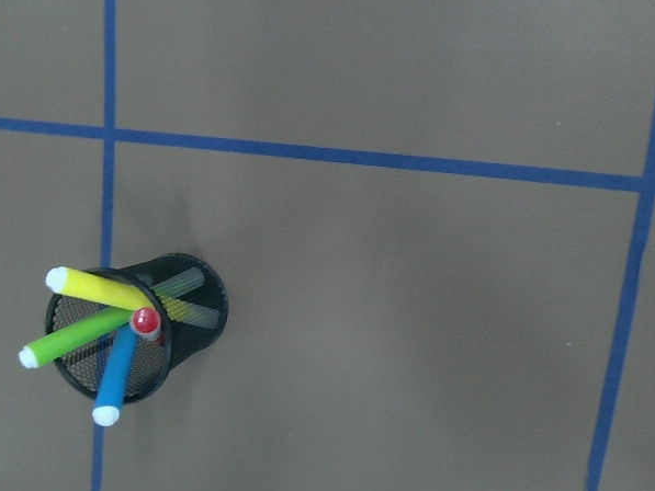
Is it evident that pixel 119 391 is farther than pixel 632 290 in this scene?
No

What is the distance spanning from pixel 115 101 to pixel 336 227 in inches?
7.86

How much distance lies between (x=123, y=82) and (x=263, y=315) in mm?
211

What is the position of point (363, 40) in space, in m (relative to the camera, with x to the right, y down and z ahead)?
(0.025, -0.144, 0.355)

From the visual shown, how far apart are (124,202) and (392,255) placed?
0.217m

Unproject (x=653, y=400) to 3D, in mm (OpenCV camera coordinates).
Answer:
(224, 107, 346)

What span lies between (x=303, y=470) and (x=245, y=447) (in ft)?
0.166

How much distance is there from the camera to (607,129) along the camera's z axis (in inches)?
13.09

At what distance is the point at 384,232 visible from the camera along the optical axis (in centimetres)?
36.8

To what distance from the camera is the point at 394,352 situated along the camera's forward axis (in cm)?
37.7

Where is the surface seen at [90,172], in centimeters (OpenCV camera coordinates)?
(-19.1, -5.9, 40.7)

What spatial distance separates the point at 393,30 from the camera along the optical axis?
1.149 ft

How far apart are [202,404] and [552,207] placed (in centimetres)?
30.7

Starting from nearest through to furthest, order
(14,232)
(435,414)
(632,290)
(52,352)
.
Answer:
(52,352)
(632,290)
(435,414)
(14,232)

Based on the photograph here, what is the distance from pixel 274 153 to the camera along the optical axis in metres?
0.375

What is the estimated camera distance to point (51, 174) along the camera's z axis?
0.414 meters

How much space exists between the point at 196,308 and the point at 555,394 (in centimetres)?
26.1

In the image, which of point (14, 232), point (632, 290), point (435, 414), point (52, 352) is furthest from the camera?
point (14, 232)

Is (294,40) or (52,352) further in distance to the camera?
(294,40)

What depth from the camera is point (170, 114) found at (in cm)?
38.8

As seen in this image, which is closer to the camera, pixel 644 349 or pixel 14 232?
pixel 644 349

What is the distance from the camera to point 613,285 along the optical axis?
0.343 metres

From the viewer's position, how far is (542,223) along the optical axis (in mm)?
347
